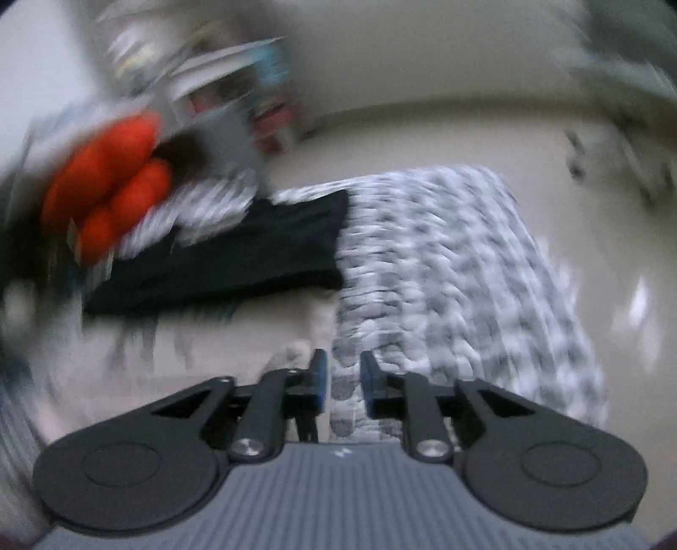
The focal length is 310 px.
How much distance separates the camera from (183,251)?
387mm

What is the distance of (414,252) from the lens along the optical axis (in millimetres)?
278

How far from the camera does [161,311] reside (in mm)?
321

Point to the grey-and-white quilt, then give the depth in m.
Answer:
[444, 271], 0.251 m

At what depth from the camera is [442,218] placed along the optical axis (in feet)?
0.990

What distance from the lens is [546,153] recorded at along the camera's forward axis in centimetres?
110.5

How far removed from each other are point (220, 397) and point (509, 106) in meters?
2.201

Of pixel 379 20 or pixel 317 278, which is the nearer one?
pixel 317 278

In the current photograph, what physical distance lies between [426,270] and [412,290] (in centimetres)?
2.4

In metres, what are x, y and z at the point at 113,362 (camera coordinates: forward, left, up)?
(0.284, 0.261, -0.095)

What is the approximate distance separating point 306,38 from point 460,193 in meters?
1.991

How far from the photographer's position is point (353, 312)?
246 millimetres

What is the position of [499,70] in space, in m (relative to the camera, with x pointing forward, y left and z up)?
(1.454, -0.993, 1.310)

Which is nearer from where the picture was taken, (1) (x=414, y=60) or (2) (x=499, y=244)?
(2) (x=499, y=244)

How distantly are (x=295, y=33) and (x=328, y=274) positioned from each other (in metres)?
2.111

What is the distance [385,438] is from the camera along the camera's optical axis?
17.0 centimetres

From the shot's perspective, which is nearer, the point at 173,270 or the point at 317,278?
the point at 317,278

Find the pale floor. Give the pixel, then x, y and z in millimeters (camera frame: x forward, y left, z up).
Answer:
[539,152], at (1124, -900, 577)

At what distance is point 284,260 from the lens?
28.8 cm
